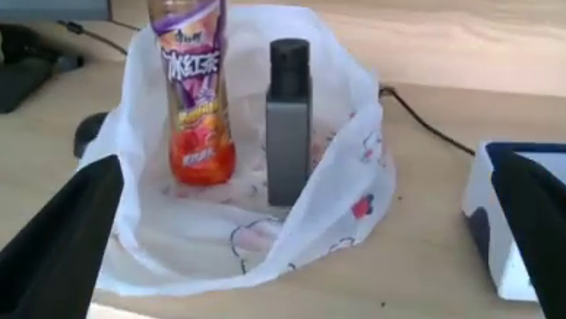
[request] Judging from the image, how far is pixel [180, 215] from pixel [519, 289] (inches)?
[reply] roughly 10.7 inches
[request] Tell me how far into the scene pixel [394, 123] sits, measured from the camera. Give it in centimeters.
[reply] roughly 60.2 centimeters
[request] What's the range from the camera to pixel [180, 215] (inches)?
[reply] roughly 16.6 inches
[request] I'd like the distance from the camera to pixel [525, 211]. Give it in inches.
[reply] roughly 4.4 inches
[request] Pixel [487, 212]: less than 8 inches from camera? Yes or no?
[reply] no
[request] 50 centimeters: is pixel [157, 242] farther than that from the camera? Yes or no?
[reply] no
